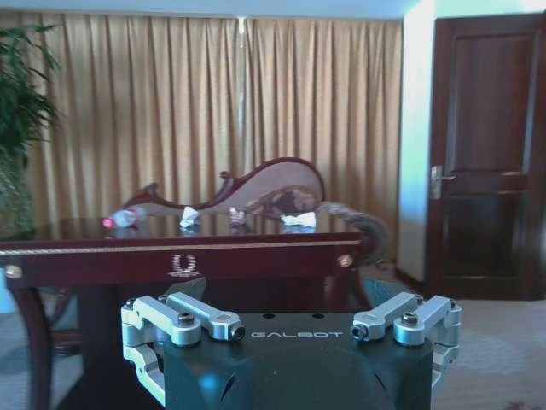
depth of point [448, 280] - 2.49 meters.
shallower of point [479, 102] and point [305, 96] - Point [479, 102].
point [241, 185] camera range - 2.69 meters.
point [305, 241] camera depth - 1.11 meters.
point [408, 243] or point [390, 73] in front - Point [408, 243].
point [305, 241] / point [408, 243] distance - 2.02 meters.
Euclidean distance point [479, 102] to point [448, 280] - 1.30 meters.
